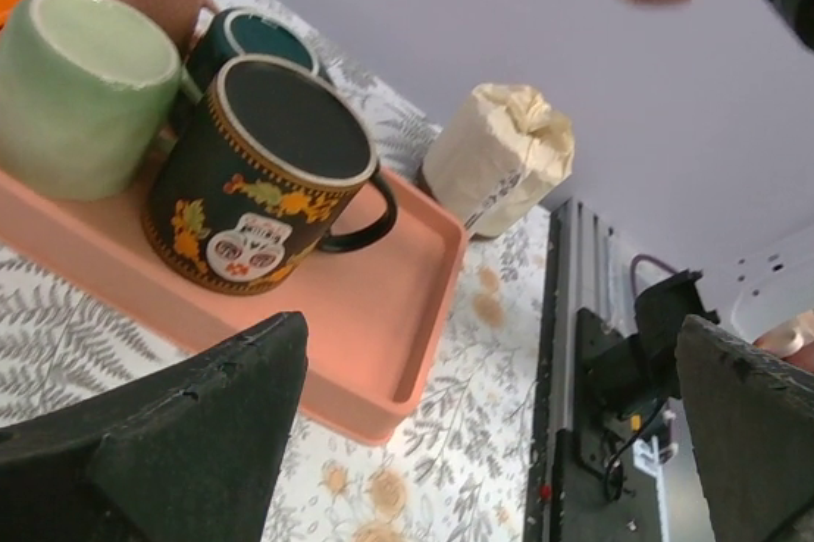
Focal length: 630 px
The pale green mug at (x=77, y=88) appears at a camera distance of 12.4 inches.
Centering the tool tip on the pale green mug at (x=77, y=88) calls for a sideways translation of 8.3 inches to the left.
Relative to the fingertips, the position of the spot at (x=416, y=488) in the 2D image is lower.
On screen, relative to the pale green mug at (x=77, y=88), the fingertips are lower.
